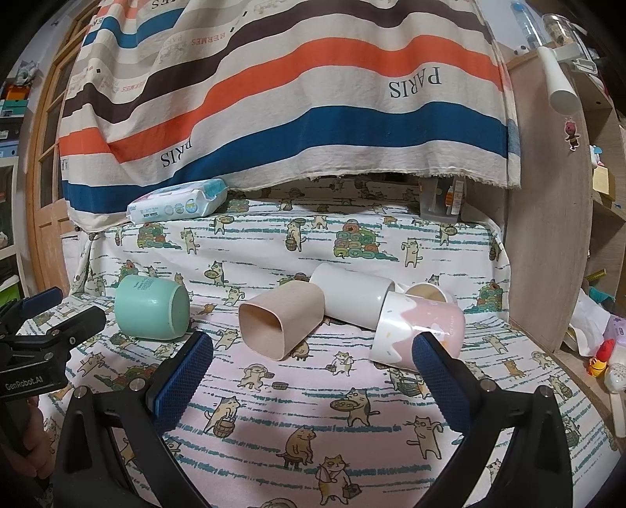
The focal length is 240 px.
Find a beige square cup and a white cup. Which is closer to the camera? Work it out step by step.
Beige square cup: pixel (283, 321), depth ≈ 25.6 cm
White cup: pixel (353, 295), depth ≈ 32.1 cm
Compare the depths: 25.6 < 32.1
Closer: beige square cup
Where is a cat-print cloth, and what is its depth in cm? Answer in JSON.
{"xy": [264, 431], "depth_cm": 16.8}
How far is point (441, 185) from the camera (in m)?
0.346
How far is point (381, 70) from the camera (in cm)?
31.1
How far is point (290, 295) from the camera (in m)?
0.296
